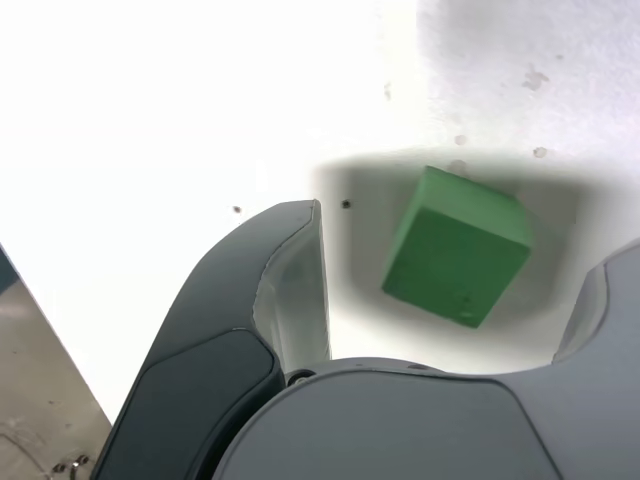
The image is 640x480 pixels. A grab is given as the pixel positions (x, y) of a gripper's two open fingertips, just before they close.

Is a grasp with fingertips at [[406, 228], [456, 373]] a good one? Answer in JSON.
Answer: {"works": false, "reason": "finger_hits_object"}

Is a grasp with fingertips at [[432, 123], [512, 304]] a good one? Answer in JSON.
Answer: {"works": true}

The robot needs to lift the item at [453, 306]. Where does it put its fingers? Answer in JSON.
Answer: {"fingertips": [[365, 251], [562, 203]]}

